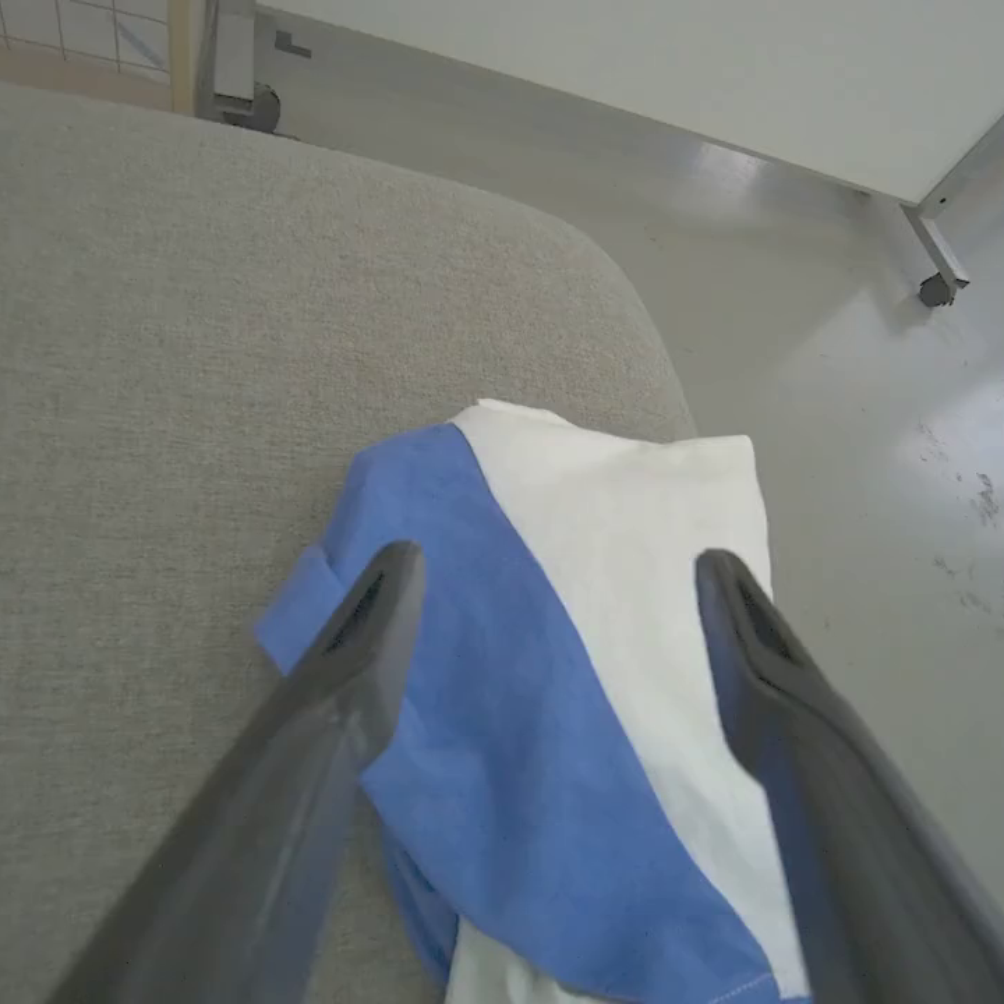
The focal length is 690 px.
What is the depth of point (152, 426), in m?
0.210
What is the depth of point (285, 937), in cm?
6.0
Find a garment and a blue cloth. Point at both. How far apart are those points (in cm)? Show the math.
Garment: pixel (561, 789), depth ≈ 17.9 cm
Blue cloth: pixel (536, 848), depth ≈ 17.0 cm
Offset across the image ≈ 1.3 cm
Depth offset = 17.9 - 17.0 = 0.9 cm
Total distance = √(offset across the image² + depth offset²) = √(1.3² + 0.9²) = 1.6 cm
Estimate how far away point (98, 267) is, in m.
0.232
